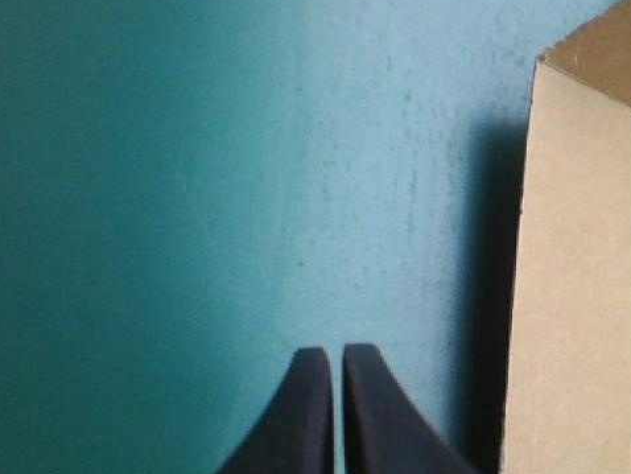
(1) Vertically, in the tool's frame, how far is it from the tool tip's line to the box at pixel (629, 453) (cm)? Leave out the unit. Use signs: + is down.
Solution: 17.0
(2) Lateral shift needed to align the end effector with the box at pixel (629, 453) (cm)? Leave out the unit. Count right as positive.
Solution: 16.2
(3) After a 10 centimeters push forward along its pointing axis, is the end effector still shy of the box at pixel (629, 453)?
Solution: yes
